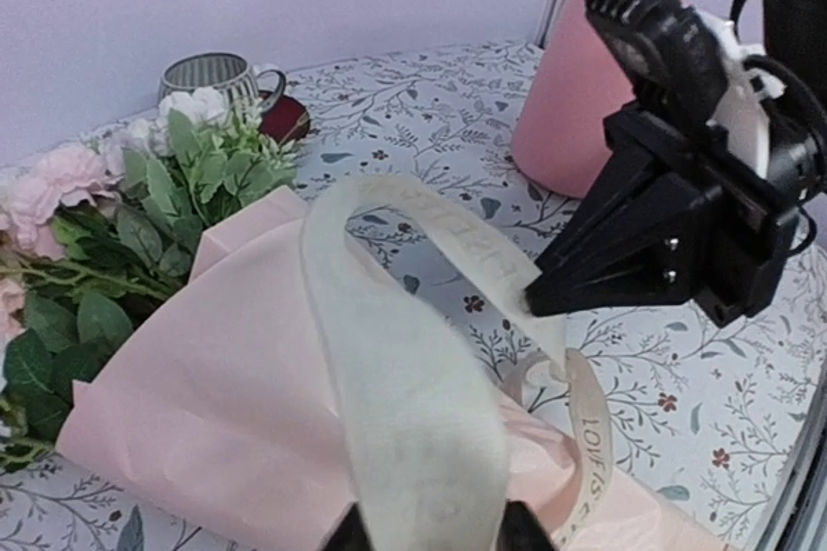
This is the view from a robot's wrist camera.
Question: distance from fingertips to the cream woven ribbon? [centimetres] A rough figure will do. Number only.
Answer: 2

